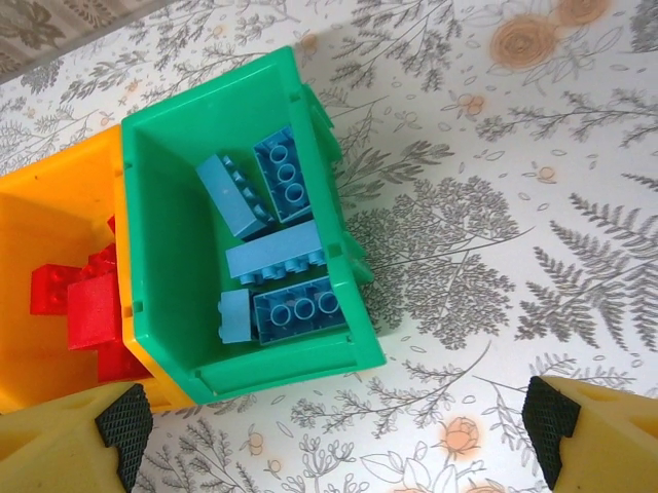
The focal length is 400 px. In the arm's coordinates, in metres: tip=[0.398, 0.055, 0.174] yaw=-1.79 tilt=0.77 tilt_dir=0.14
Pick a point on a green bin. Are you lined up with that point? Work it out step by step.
Green bin: at (206, 381)
Where the gripper would land if lowered straight down: (422, 373)
Error right in the image ≈ -0.119 m
Error up in the image ≈ -0.002 m
Image right, in the arm's axes = (cos(yaw), sin(yaw)) = (cos(-1.79), sin(-1.79)) = (-0.217, -0.976)
Image up, in the arm's axes = (-sin(yaw), cos(yaw)) = (0.976, -0.217)
Move = error right × image right + error up × image up = -0.119 × (-0.217, -0.976) + (-0.002) × (0.976, -0.217) = (0.024, 0.117) m
Target = tip + move = (0.398, 0.055) + (0.024, 0.117) = (0.422, 0.172) m
Distance to move = √(0.024² + 0.117²) = 0.119 m
Lined up (within 0.02 m)? 0.119 ≥ 0.02, so no
